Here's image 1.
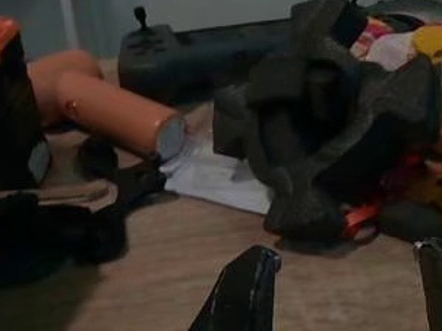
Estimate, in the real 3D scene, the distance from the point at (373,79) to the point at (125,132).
0.150m.
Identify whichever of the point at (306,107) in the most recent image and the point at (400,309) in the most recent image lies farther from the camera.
The point at (306,107) in the most recent image.
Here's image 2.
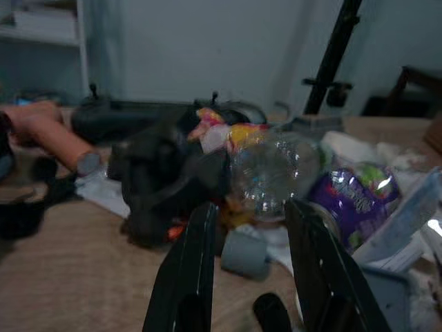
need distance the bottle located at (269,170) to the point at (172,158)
0.076m.
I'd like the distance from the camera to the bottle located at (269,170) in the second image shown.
0.200m.
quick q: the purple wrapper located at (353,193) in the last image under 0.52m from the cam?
Yes.
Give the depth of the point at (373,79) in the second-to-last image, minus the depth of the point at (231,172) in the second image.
0.045m.
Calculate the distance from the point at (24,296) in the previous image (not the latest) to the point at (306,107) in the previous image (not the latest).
0.147m.
